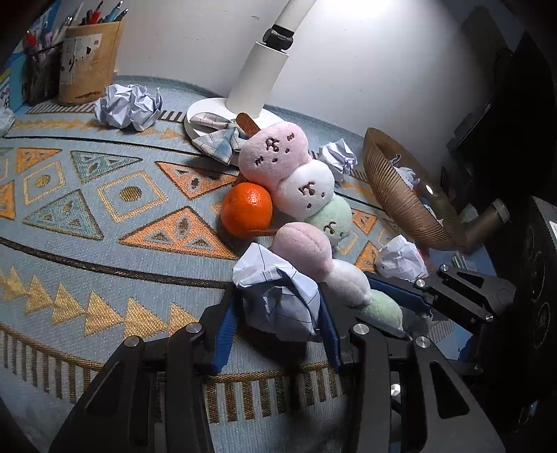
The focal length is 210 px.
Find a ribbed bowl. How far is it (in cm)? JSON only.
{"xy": [400, 194], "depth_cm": 23.2}
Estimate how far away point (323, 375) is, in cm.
12.3
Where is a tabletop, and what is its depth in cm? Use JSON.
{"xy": [104, 215], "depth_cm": 11.7}
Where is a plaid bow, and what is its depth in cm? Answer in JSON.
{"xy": [217, 135], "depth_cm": 17.7}
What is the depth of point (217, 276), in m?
0.14
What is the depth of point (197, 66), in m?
0.24
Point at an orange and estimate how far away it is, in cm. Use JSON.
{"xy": [246, 209], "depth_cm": 13.7}
